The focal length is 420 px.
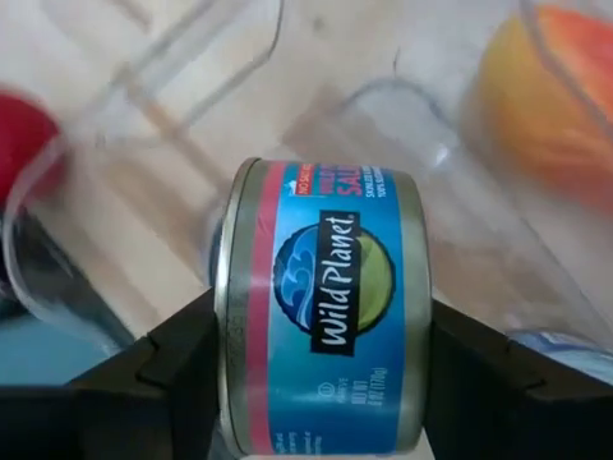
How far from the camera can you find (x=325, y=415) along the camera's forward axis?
8.5cm

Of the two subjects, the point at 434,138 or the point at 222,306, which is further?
the point at 434,138

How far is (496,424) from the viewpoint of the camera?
0.066 meters

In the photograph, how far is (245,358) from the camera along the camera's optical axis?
8.3 centimetres

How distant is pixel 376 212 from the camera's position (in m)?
0.091

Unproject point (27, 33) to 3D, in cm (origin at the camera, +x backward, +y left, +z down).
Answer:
(-24.7, 17.6, -12.4)

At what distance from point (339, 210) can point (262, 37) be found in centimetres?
16.4

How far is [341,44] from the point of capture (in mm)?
211

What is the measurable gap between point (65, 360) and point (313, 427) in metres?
0.227

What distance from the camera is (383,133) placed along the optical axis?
209 millimetres

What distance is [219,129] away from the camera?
0.225 meters

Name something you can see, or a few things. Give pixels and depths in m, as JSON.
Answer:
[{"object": "blue-and-red label", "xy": [318, 307], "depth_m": 0.083}]

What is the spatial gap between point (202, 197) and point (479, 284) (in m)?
0.148

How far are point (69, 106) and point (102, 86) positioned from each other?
26 mm

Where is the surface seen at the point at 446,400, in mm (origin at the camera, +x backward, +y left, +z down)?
(-80, -26, 32)

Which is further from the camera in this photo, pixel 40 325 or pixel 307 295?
pixel 40 325

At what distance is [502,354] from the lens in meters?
0.070
